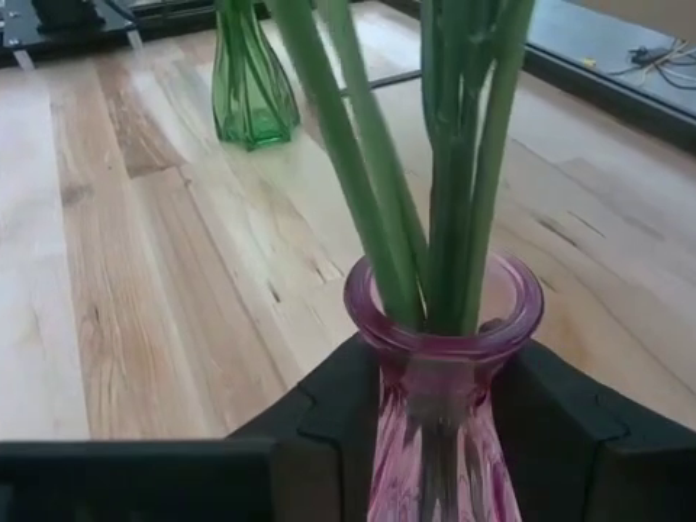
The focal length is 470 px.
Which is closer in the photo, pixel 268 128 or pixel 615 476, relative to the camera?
pixel 615 476

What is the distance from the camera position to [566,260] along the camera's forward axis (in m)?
0.253

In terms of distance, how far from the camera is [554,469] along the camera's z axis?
2.67 inches

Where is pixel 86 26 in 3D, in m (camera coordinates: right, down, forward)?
(-0.276, -0.248, 0.522)

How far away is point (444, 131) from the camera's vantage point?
83 millimetres

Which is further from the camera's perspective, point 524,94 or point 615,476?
point 524,94

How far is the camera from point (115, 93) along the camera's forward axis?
1.491ft

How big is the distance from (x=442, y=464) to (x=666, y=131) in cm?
35.3

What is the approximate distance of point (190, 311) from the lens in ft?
0.813

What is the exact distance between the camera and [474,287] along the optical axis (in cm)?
9.1

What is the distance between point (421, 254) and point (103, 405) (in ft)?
0.593

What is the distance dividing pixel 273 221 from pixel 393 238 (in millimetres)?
218

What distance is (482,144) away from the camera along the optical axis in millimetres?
82

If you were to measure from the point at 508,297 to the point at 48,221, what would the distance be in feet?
1.031

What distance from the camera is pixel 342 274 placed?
0.258 metres

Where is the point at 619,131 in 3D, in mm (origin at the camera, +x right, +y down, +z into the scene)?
(214, -102, 351)

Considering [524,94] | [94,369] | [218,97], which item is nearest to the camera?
[94,369]

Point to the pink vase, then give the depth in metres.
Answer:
[441,380], 0.090 metres
